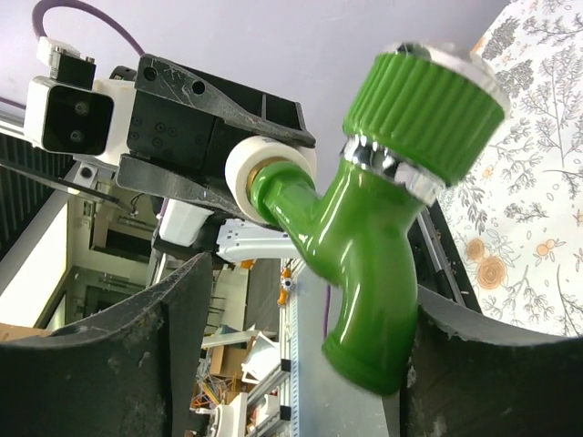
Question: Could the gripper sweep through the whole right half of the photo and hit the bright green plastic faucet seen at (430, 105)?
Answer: yes

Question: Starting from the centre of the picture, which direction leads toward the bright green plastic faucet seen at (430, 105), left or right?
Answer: right

